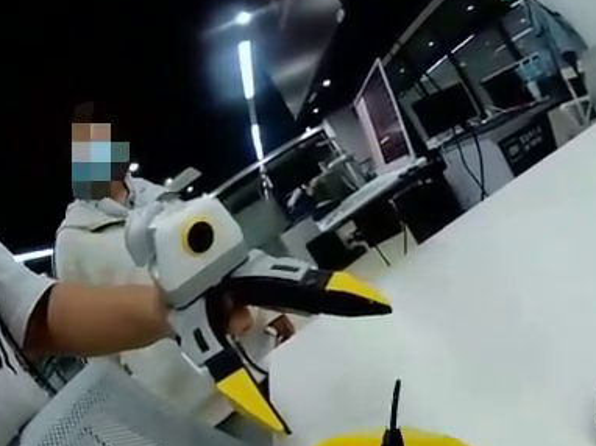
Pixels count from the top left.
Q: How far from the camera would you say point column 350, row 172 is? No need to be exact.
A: Close to 165 inches.
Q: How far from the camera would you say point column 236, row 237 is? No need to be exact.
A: Close to 10 inches.
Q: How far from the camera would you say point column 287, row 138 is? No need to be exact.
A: Close to 195 inches.
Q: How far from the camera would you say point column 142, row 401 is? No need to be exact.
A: Close to 10 inches.
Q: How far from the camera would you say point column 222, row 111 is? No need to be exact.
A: Close to 157 inches.
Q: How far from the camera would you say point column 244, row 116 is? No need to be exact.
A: Close to 172 inches.
